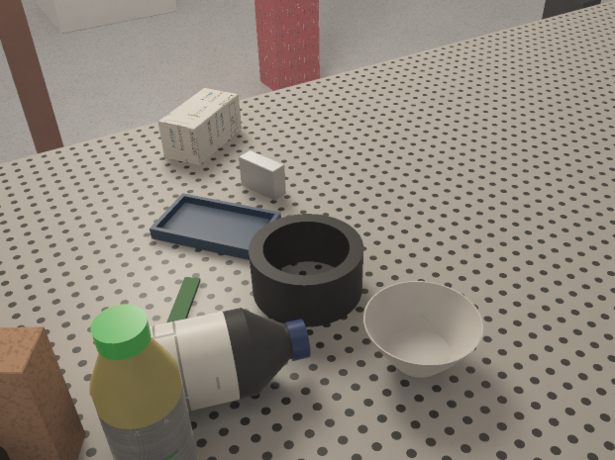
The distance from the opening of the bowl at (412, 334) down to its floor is 0.035 m.
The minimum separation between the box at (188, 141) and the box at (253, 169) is 0.070 m.
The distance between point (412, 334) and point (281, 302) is 0.112 m.
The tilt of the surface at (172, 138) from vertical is 0 degrees.
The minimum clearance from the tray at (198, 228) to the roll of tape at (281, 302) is 0.015 m.
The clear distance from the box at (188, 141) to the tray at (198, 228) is 0.078 m.
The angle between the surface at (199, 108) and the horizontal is 0 degrees.
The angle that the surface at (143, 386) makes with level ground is 67 degrees.
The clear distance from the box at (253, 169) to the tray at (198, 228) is 0.034 m.
